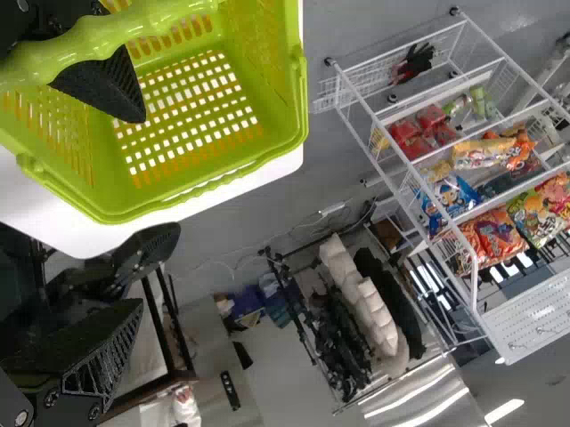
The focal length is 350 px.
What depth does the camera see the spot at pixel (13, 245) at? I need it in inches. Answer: About 44 in.
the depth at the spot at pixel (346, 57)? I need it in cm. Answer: About 168 cm.
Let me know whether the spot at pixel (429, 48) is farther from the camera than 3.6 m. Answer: No.
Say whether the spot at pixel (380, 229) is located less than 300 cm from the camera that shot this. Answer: No.
